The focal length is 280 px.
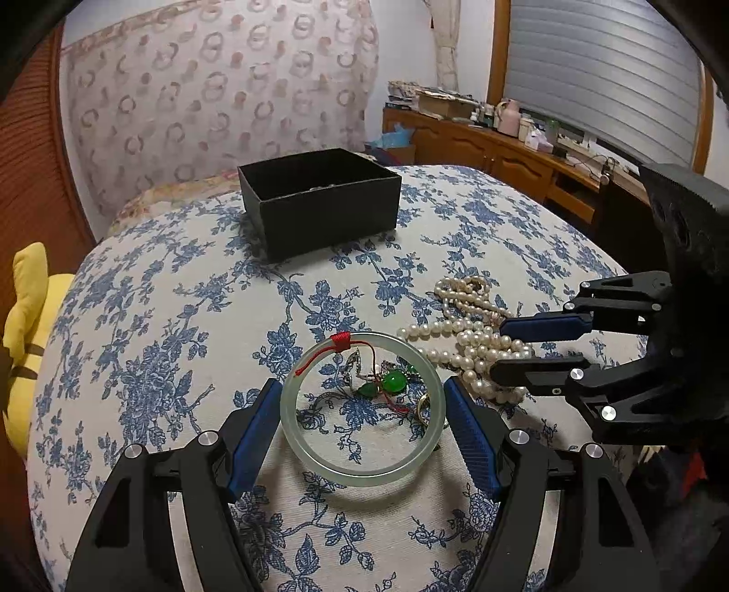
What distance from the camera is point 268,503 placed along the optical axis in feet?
0.332

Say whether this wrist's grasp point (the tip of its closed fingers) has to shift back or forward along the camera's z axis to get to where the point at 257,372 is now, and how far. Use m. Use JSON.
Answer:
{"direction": "forward", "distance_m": 0.021}

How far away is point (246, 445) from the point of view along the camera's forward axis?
7.4cm

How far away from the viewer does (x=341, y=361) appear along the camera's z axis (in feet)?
0.526

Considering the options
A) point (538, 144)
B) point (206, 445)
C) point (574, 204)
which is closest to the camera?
point (206, 445)

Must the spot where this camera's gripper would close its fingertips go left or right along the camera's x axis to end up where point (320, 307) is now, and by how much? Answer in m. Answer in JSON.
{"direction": "left", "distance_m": 0.030}

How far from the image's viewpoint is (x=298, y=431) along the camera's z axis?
0.354 ft

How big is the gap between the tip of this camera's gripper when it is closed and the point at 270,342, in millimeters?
70

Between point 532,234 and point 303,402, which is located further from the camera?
point 532,234

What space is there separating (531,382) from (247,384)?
152 millimetres

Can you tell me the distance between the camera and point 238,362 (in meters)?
0.156

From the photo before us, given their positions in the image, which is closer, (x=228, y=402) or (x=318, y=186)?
(x=228, y=402)

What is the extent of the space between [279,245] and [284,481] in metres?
0.171

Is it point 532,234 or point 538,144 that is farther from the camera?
point 538,144

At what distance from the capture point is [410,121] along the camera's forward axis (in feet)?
5.522

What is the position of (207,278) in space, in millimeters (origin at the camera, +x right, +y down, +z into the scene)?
(-132, -26, 209)

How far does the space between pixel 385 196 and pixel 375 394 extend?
0.563 feet

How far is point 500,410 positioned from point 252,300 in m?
0.180

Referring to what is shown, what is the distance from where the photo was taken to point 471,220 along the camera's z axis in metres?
0.300

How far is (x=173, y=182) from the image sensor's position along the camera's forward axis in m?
1.517

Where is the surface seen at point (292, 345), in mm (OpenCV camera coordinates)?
(-44, 22, 167)

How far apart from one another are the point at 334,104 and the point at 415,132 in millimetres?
651

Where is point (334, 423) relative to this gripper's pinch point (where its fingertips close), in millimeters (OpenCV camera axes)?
(-15, 23, 3)

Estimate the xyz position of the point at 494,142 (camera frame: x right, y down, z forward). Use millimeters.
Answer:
(704, -905, 1200)

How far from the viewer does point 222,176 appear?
1.160 meters

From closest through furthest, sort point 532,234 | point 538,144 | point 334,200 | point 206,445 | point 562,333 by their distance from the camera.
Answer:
point 206,445
point 562,333
point 334,200
point 532,234
point 538,144

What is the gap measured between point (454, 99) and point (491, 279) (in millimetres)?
1737
